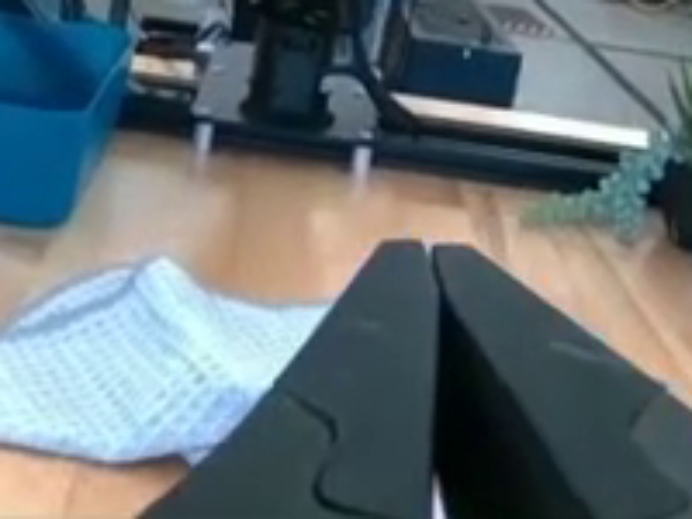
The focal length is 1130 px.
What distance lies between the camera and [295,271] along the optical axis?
0.60 m

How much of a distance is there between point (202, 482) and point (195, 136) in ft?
2.29

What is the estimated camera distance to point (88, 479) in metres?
0.41

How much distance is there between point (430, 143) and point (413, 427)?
2.362ft

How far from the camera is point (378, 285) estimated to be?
0.10 meters

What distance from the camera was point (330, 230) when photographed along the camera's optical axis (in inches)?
25.80

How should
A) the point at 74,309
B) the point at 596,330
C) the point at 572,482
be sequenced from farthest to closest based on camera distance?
the point at 596,330, the point at 74,309, the point at 572,482

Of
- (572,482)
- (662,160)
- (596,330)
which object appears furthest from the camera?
(662,160)

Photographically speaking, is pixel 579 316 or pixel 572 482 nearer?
pixel 572 482

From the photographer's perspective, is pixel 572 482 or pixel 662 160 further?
pixel 662 160

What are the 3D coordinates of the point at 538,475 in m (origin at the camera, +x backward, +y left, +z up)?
(-0.073, -0.012, -0.013)

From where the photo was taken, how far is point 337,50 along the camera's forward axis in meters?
0.77

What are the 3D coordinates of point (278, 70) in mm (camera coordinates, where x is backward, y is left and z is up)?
(-744, 46, 126)

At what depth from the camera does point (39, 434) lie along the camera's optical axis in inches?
16.46

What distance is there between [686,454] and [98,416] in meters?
0.39

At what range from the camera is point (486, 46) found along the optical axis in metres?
2.65

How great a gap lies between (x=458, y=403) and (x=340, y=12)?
0.66 metres

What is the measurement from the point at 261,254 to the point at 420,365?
1.734 ft

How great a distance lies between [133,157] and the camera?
2.323ft

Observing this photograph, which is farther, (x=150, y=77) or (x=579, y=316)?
(x=150, y=77)

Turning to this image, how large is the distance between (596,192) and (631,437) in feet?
2.28

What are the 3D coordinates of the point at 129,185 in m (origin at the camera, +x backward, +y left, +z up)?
(-0.664, 0.129, 0.045)

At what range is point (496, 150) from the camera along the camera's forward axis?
79.9 cm
